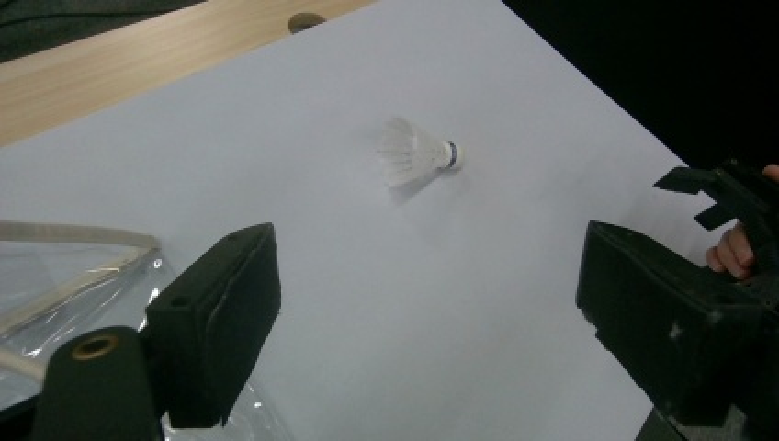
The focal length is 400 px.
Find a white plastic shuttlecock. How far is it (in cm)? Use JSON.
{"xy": [414, 153], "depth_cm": 33.8}
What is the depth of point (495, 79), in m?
0.467
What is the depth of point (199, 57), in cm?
40.7
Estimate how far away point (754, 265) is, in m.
0.326
